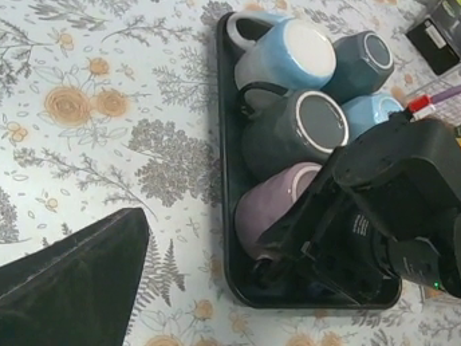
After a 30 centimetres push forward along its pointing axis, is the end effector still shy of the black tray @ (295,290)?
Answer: no
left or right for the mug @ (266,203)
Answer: left
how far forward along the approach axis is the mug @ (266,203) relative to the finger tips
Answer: about 20.5 centimetres
